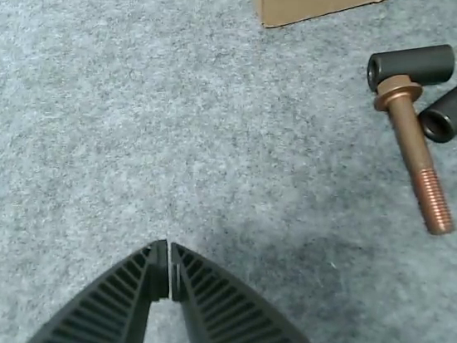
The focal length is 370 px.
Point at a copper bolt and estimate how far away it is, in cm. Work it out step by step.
Position in the image: (399, 92)
Endpoints: (393, 77), (429, 230)
Size in the image = sqrt((429 - 393)^2 + (230 - 77)^2) = 157 px
Physical size: about 7.3 cm
Distance = focal length * physical size / size in the image = 370 * 7.3 / 157 = 17.2 cm
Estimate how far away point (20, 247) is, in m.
0.189
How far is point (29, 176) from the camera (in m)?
0.208
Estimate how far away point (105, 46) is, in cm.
24.5
